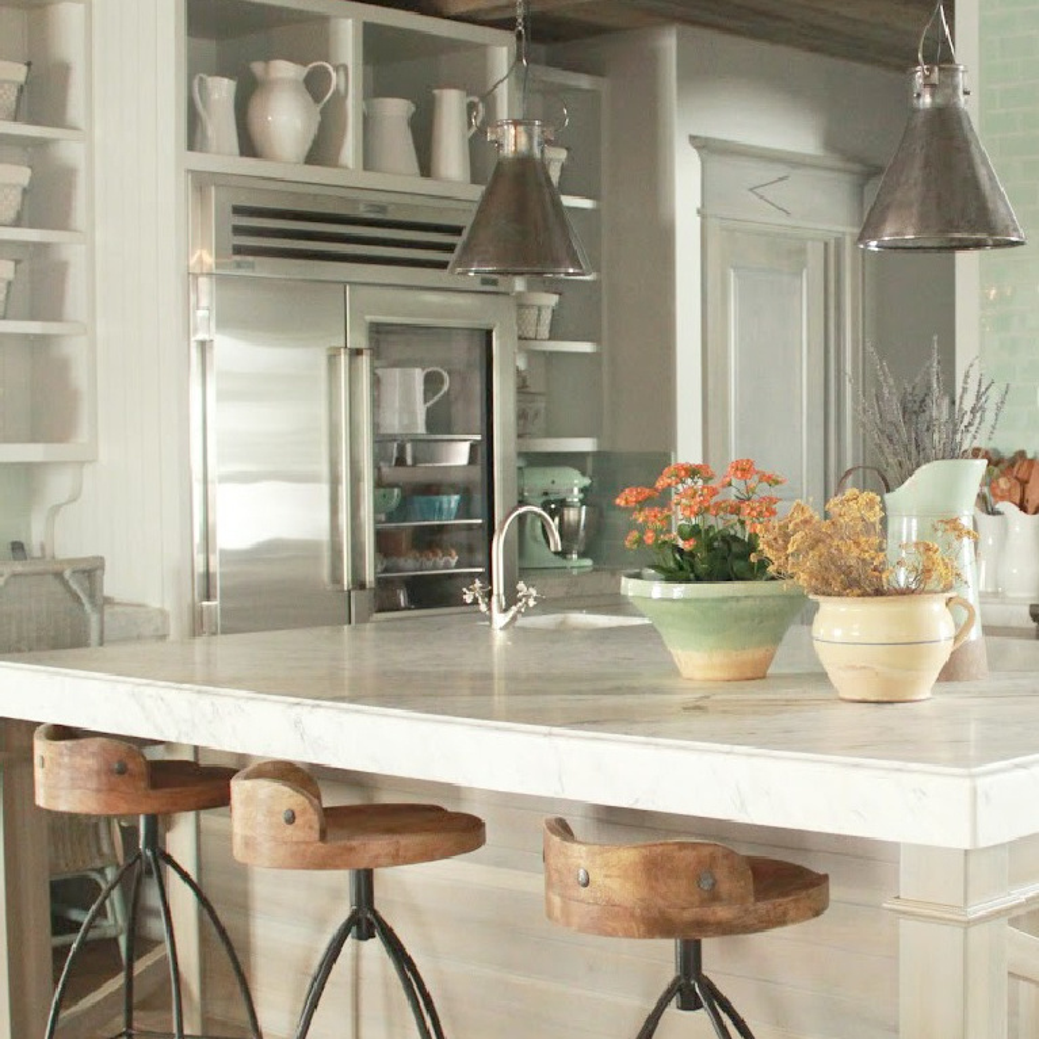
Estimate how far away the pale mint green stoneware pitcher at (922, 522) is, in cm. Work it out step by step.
Opposite edges: (939, 460), (942, 681)
Physical size ≈ 35.7 cm
Size in the image = √((942 - 939)² + (681 - 460)²) = 221 px
Focal length ≈ 1900 px
Depth = focal length × physical size / size in the image = 1900 × 35.7 / 221 = 306.9 cm
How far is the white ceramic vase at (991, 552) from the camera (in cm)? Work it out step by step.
Opposite edges: (992, 512), (992, 595)
Physical size ≈ 23.0 cm
Size in the image = 595 - 512 = 83 px
Depth = focal length × physical size / size in the image = 1900 × 23.0 / 83 = 526.5 cm
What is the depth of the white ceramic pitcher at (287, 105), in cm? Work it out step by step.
Opposite edges: (290, 61), (290, 163)
Physical size ≈ 28.6 cm
Size in the image = 163 - 61 = 102 px
Depth = focal length × physical size / size in the image = 1900 × 28.6 / 102 = 532.7 cm
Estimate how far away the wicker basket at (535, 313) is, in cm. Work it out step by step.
Opposite edges: (538, 291), (538, 340)
Physical size ≈ 16.2 cm
Size in the image = 340 - 291 = 49 px
Depth = focal length × physical size / size in the image = 1900 × 16.2 / 49 = 628.2 cm
